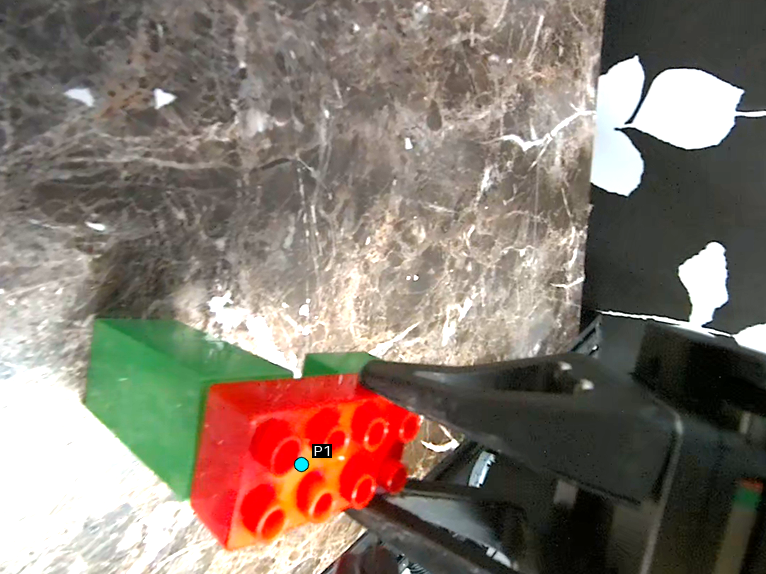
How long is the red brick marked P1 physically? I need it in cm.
5.6 cm
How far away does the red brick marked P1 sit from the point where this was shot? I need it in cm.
10.6 cm
